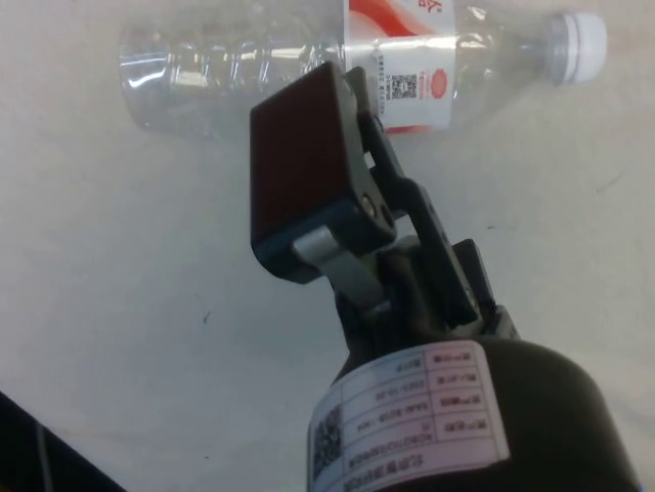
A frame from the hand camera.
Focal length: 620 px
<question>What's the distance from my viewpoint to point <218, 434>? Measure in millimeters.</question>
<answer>599 millimeters</answer>
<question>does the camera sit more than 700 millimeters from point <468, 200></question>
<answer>Nope</answer>
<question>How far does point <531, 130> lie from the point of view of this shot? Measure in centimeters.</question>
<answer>36.2 centimeters</answer>
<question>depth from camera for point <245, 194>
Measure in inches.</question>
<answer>15.8 inches</answer>
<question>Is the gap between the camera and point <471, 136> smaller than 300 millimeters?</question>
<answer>Nope</answer>
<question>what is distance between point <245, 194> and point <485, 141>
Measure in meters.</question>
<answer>0.153 meters</answer>
